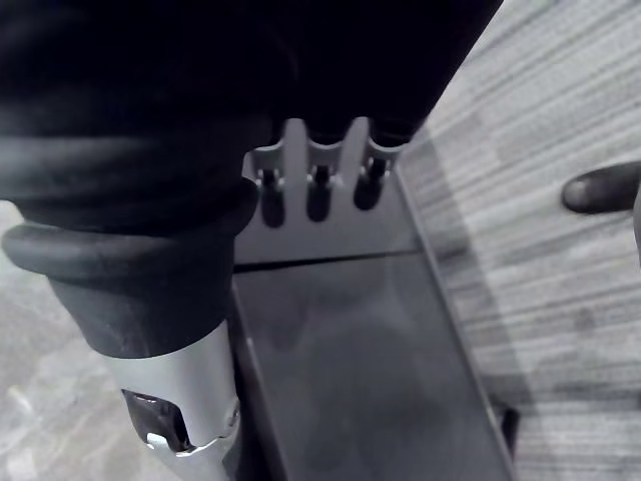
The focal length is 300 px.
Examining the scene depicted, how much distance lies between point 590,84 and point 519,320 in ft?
1.276

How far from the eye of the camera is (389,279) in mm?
332

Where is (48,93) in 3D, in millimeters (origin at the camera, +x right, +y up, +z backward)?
(-33, 20, -37)

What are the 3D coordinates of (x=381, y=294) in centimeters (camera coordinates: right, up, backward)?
(7.0, -4.4, -31.0)

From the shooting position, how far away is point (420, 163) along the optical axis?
0.612 metres

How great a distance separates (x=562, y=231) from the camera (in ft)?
1.626

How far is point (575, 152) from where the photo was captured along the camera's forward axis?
0.473 m

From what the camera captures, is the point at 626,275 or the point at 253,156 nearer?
the point at 253,156

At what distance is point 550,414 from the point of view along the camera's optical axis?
1.722 ft

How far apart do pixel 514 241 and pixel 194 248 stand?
0.605m

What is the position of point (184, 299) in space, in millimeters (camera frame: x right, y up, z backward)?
(-29, -11, -70)

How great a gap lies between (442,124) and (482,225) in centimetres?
21.0

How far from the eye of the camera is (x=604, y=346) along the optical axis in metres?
0.477

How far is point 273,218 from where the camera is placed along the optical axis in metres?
0.177

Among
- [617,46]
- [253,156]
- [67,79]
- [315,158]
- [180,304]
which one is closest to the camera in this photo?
[67,79]

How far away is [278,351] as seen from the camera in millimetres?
196

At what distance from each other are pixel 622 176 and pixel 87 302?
62.4 cm

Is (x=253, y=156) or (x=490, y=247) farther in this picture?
(x=490, y=247)

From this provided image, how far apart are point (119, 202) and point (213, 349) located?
5.3cm

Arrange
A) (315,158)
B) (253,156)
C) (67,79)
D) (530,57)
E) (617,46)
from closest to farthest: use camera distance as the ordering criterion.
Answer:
(67,79)
(253,156)
(315,158)
(617,46)
(530,57)

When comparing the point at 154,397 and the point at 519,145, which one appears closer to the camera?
the point at 154,397

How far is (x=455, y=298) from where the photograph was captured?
596 millimetres

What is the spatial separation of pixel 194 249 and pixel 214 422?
0.075 meters
